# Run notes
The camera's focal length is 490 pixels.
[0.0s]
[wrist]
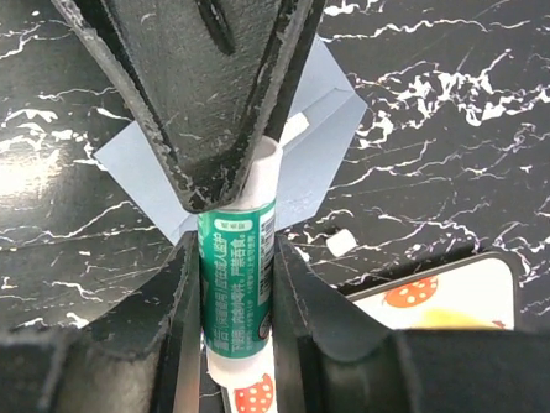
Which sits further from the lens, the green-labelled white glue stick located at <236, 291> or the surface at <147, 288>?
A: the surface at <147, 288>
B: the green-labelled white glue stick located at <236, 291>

B: the green-labelled white glue stick located at <236, 291>

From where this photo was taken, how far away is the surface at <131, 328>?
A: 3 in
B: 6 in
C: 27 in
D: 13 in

A: 3 in

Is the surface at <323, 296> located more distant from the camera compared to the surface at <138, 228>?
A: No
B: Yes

A: No

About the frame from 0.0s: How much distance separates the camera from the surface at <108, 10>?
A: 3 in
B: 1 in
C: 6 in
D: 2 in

A: 3 in

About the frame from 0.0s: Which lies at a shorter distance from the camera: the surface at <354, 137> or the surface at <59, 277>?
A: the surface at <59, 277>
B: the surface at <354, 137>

A: the surface at <59, 277>

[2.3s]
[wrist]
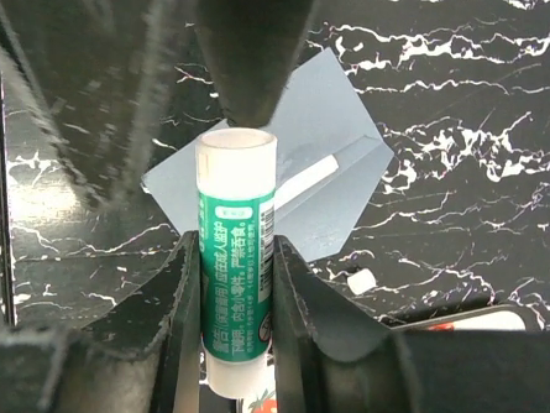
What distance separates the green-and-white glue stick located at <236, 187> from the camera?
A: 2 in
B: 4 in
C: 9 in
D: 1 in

B: 4 in

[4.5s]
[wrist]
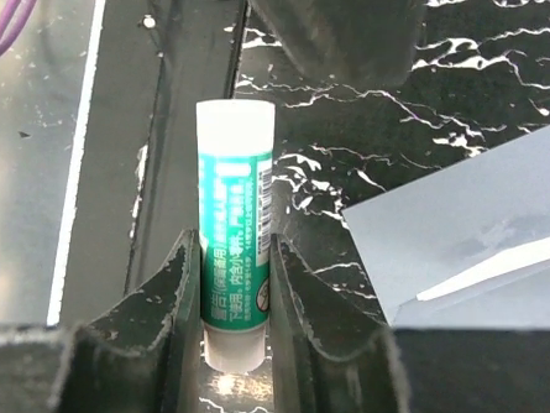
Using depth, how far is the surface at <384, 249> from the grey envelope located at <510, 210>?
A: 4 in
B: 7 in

A: 4 in

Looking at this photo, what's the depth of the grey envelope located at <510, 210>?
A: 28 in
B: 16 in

B: 16 in

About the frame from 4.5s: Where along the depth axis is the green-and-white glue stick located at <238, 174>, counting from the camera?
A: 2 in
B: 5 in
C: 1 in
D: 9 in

B: 5 in

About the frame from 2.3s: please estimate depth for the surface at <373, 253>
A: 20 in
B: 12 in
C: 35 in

A: 20 in

